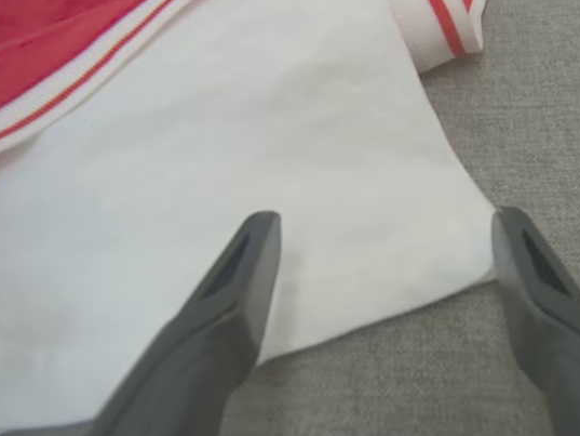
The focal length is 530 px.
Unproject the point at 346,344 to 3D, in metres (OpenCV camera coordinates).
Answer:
(0.012, 0.026, 0.110)

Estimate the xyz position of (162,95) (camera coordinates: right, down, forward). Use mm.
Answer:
(-32, -31, 145)

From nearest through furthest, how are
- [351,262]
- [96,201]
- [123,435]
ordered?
[123,435], [351,262], [96,201]

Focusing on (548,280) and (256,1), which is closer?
(548,280)

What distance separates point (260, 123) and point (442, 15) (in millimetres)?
58

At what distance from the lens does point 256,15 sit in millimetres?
145

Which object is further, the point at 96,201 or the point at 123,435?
the point at 96,201

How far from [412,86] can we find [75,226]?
0.09 meters

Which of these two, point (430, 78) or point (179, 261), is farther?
point (430, 78)

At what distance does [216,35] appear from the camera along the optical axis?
0.15m

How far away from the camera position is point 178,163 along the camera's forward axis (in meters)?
0.14

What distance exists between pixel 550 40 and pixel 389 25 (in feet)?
0.20

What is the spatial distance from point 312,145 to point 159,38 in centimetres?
5.5

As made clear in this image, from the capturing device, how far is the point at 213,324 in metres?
0.09

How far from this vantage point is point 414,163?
4.98 inches

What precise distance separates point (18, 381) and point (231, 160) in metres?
0.06

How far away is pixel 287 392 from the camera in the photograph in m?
0.11

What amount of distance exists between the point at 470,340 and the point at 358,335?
2.3cm

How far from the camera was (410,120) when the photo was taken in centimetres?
12.9

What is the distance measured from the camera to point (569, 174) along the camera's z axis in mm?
119

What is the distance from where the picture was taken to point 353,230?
12.1cm

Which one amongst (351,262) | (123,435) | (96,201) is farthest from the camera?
(96,201)

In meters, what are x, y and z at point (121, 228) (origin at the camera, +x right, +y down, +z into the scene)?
(-0.038, 0.002, 0.133)
